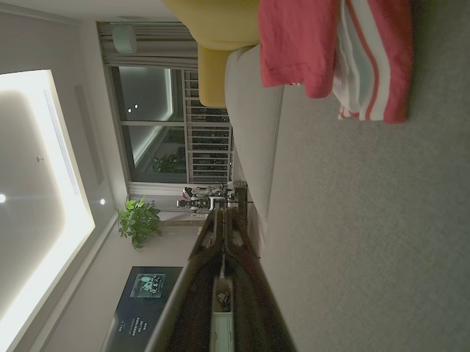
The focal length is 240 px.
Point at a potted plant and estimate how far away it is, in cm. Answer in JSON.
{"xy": [138, 219], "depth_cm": 385.1}
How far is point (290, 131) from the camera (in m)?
0.350
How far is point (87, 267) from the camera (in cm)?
334.7
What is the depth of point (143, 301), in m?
2.906
